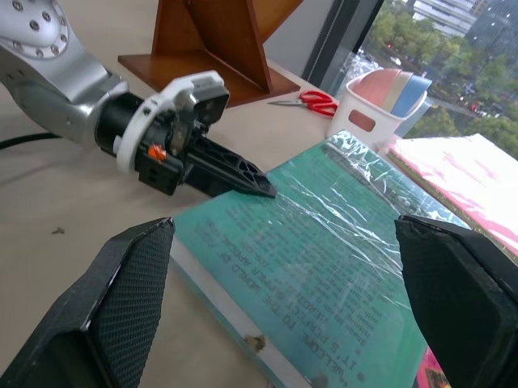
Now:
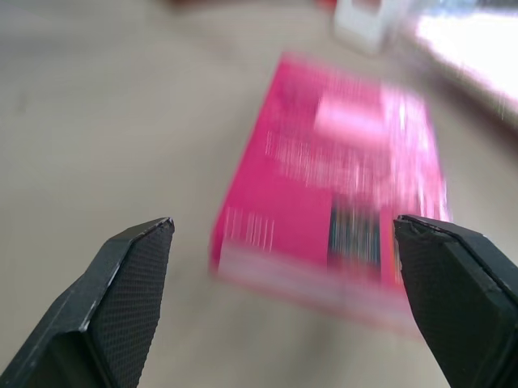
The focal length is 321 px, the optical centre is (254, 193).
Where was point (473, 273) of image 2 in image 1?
on the gripper
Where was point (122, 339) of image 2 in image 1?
on the gripper
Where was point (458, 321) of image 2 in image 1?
on the gripper
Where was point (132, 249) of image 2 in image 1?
on the gripper
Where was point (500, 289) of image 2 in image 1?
on the gripper
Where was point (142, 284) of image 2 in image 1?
on the gripper
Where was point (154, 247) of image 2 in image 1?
on the gripper
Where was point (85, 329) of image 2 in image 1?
on the gripper
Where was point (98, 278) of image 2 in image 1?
on the gripper
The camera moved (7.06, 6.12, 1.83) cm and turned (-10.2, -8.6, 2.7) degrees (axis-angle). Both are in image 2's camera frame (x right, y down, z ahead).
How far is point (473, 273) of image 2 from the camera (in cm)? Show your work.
Same point in image 1: it moves with the camera, so can't triangulate
Depth by eye ~ 6.5 cm
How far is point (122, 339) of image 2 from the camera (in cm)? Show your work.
Same point in image 1: it moves with the camera, so can't triangulate
Depth by eye ~ 6.6 cm
